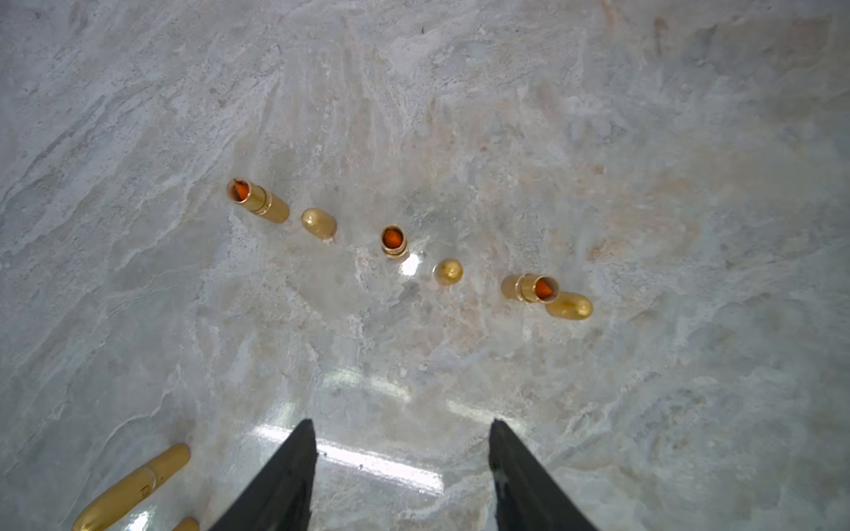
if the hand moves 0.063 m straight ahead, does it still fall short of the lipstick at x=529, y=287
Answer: Yes
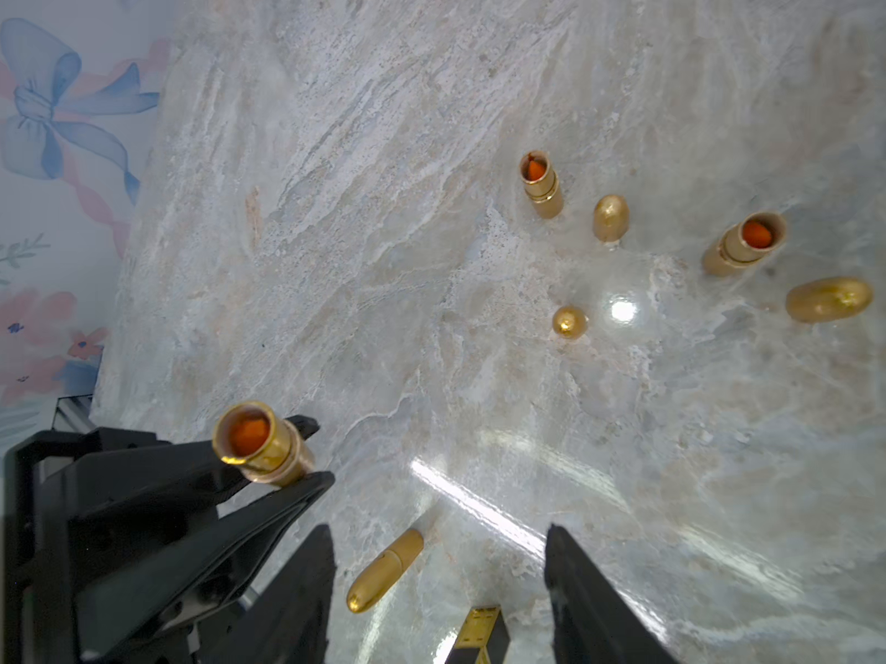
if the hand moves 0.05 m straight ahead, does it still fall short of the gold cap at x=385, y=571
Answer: Yes
